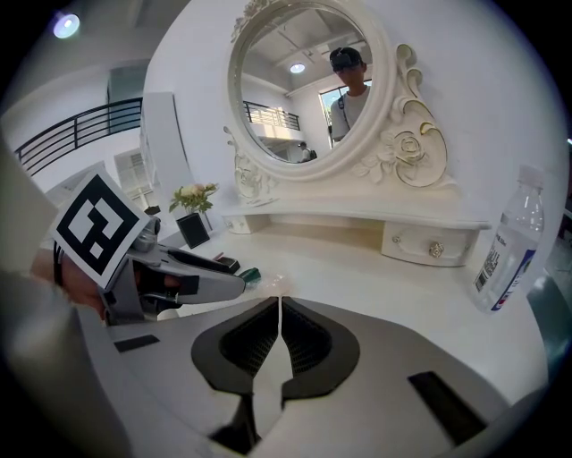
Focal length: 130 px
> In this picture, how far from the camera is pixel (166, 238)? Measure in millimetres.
About 831 millimetres
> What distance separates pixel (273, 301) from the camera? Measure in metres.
About 0.096 metres
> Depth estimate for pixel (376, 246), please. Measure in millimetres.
About 249 millimetres
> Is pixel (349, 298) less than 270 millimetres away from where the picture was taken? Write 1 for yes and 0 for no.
1
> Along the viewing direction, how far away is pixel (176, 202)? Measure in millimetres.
About 508 millimetres
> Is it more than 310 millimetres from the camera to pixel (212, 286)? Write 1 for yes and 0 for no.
0
